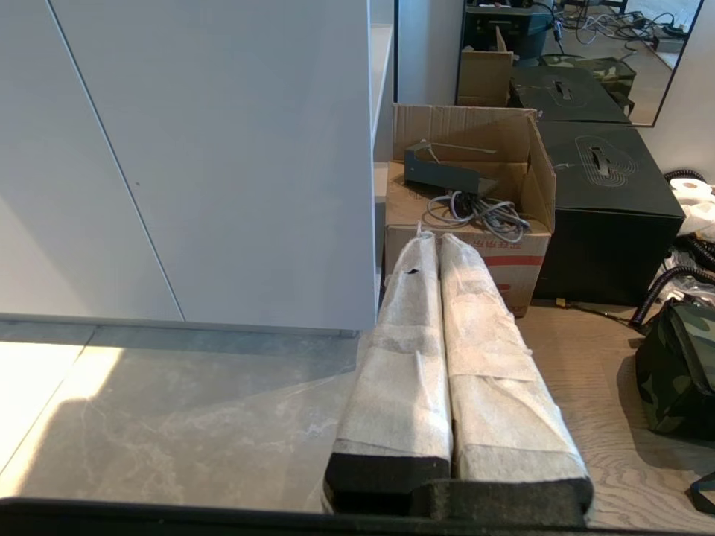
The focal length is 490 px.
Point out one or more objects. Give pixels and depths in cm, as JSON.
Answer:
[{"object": "black box", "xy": [602, 209], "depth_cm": 86.4}, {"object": "open cardboard box", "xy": [523, 252], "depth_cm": 87.9}, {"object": "white cabinet", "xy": [211, 149], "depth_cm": 63.8}]

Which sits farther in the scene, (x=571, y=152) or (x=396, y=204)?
(x=571, y=152)

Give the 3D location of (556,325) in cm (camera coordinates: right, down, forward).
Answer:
(43.1, 12.4, 98.4)

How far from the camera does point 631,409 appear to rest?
0.832 m

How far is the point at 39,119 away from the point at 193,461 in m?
0.555

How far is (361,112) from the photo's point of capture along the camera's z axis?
0.577m

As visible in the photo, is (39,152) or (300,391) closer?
(39,152)

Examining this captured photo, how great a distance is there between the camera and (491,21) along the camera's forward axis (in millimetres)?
1166

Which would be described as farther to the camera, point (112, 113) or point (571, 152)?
point (571, 152)

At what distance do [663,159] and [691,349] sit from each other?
696 millimetres

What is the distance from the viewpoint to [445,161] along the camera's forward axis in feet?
3.415

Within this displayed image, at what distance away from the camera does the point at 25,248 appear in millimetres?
813

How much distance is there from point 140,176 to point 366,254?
1.102 feet

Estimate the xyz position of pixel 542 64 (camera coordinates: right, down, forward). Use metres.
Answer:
(0.523, -0.570, 1.299)

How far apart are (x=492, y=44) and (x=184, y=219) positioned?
37.33 inches

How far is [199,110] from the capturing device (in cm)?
60.2

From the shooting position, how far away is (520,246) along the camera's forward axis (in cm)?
86.6

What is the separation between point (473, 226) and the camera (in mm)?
870
